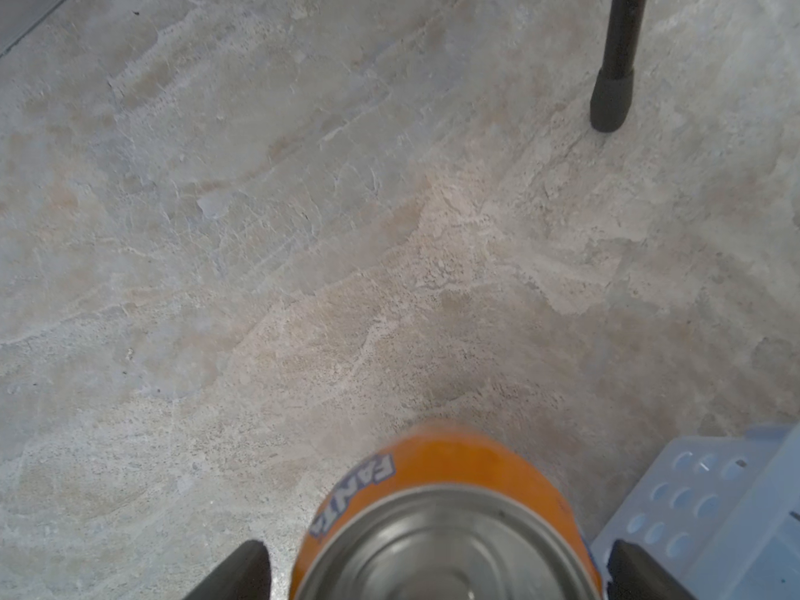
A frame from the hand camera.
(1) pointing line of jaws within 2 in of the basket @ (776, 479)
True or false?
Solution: False
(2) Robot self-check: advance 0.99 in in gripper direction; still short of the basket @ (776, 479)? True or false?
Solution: False
